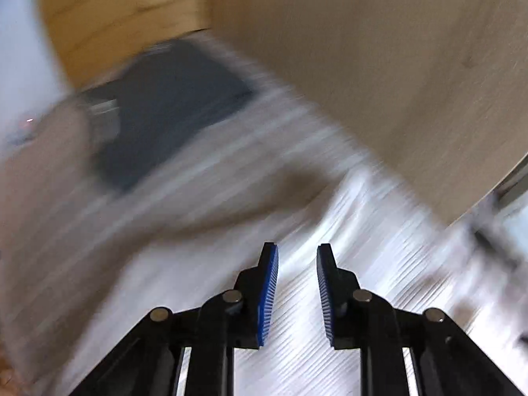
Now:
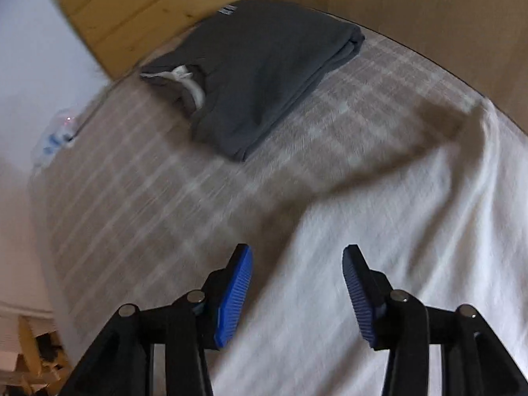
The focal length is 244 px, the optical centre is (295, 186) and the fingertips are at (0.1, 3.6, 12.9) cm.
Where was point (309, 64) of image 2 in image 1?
[191, 116]
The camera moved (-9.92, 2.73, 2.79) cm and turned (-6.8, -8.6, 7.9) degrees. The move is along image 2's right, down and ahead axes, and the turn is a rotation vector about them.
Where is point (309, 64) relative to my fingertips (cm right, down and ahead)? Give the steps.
Same point in image 1: (191, 116)
Lens distortion: too large to triangulate
Estimated depth ≈ 22.2 cm
Right of the camera ≈ 1.4 cm
Down from the camera ≈ -12.2 cm
From the fingertips = (right, down, depth) - fingertips = (1.4, -12.2, 22.2) - (0.1, 3.6, 12.9) = (1.3, -15.8, 9.3) cm
Between the fingers? no
